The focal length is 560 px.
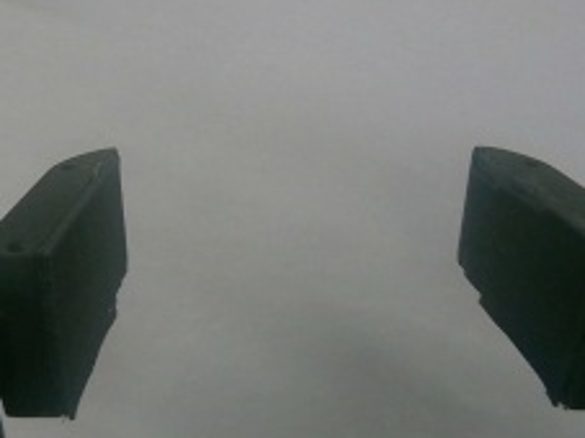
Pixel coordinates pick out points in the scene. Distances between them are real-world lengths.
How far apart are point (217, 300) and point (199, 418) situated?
2.8 cm

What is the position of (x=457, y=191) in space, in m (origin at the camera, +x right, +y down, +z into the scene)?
(0.047, -0.008, 0.163)

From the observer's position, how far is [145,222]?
0.487ft

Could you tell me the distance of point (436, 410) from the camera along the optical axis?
0.131 meters

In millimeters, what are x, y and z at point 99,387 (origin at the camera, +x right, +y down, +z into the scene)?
(-44, 38, 126)

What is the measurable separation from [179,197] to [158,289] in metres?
0.028

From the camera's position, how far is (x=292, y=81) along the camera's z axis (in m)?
0.179

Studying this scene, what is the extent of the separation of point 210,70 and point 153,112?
0.024 m

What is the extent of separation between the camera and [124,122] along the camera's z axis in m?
0.165

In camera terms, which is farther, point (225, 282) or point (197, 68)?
point (197, 68)

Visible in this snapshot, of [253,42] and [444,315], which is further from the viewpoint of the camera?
[253,42]

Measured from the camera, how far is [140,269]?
0.464ft

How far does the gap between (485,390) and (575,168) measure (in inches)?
3.01

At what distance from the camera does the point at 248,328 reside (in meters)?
0.136

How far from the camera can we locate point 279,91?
6.93 inches

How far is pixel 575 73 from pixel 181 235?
143 mm

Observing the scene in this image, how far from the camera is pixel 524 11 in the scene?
0.207 metres

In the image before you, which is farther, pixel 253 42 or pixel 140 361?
pixel 253 42

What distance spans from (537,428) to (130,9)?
6.88 inches

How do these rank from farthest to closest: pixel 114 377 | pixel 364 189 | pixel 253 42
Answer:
pixel 253 42 > pixel 364 189 > pixel 114 377

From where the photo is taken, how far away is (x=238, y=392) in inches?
5.06

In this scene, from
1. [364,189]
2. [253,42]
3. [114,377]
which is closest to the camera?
[114,377]

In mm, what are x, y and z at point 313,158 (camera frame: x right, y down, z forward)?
(6, -18, 164)
